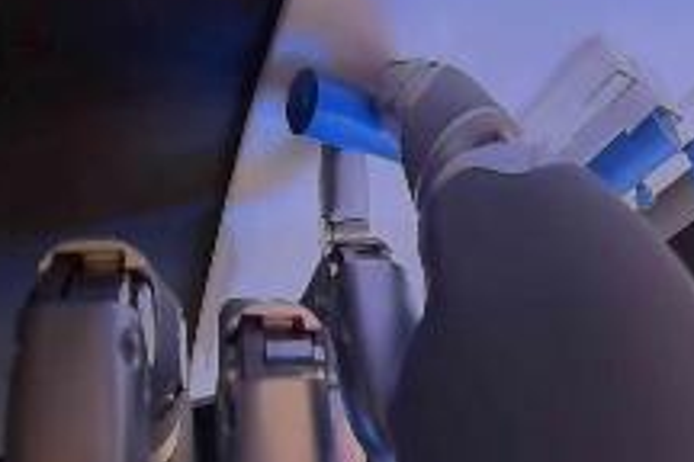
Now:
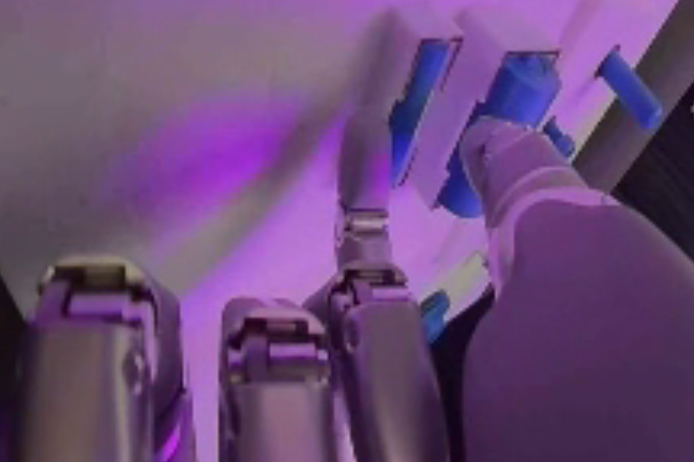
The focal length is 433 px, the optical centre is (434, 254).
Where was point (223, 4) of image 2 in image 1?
out of view
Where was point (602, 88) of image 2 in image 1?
[682, 160]
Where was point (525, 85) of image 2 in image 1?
[659, 136]
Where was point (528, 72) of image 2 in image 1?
[663, 126]
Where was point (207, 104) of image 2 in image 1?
[474, 39]
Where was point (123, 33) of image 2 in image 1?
out of view
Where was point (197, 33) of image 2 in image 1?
out of view
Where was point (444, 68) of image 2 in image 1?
[616, 96]
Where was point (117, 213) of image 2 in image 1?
[371, 86]
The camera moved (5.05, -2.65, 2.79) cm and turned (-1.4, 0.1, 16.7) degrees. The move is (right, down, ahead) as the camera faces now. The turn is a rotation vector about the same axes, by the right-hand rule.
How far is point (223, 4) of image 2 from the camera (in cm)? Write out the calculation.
Match in image 1: out of view, so can't triangulate
Depth ≈ 8.0 cm
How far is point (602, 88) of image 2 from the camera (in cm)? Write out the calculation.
Match in image 1: (682, 160)
Lens distortion: too large to triangulate
Depth ≈ 27.9 cm
